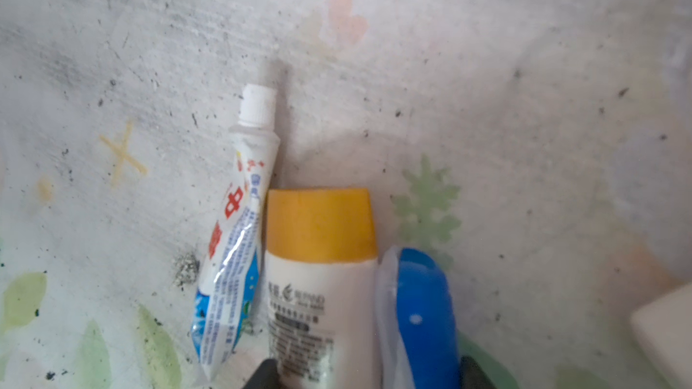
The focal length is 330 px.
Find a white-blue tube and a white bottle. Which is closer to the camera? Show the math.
White-blue tube: at (237, 244), depth ~ 11.4 cm
White bottle: at (317, 284), depth ~ 8.6 cm
Comparison: 8.6 < 11.4
Closer to the camera: white bottle
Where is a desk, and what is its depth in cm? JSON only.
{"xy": [514, 32], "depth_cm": 9.1}
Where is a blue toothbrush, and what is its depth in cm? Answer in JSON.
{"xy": [424, 310], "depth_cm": 8.4}
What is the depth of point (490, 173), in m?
0.096
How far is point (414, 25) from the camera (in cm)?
10.0
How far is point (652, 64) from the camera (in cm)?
8.1
